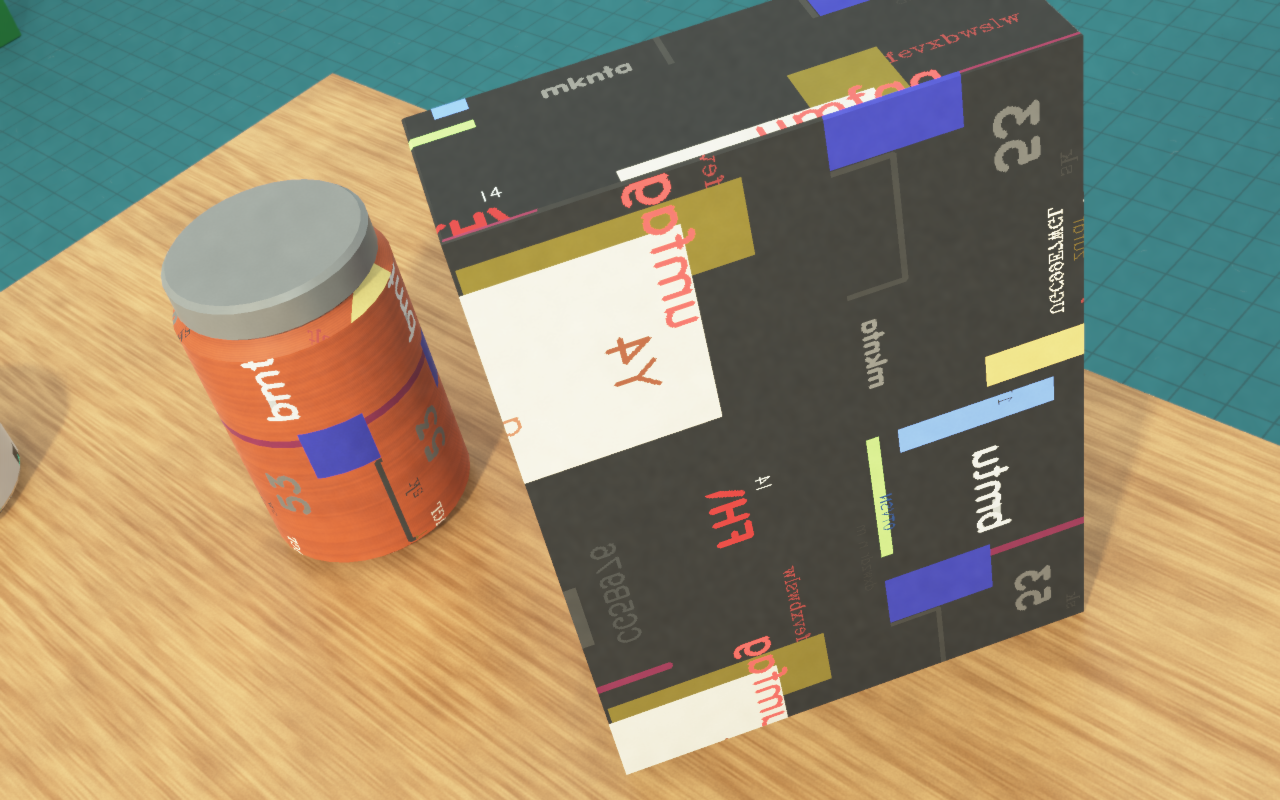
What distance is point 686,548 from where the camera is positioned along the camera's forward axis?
0.44 m

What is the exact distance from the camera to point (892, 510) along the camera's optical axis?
17.89 inches

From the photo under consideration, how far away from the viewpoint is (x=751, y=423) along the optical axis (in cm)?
41.7

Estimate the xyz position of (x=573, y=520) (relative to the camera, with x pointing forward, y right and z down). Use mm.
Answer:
(422, -18, 33)

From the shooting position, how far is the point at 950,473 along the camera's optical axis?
1.481ft

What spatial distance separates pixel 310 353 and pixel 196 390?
7.54 inches

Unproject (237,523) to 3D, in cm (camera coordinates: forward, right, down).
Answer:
(62.1, -16.0, 4.9)

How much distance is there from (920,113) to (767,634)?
177mm

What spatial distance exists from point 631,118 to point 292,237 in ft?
0.63

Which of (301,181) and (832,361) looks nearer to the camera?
(832,361)

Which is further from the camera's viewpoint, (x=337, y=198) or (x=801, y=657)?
(x=337, y=198)

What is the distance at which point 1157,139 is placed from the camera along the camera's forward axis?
2.15 metres

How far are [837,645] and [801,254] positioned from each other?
0.15m

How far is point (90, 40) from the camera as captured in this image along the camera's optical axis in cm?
301.8

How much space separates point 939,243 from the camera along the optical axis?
39.6 centimetres

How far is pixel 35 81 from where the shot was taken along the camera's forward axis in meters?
2.94

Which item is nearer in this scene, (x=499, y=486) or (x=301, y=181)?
(x=301, y=181)
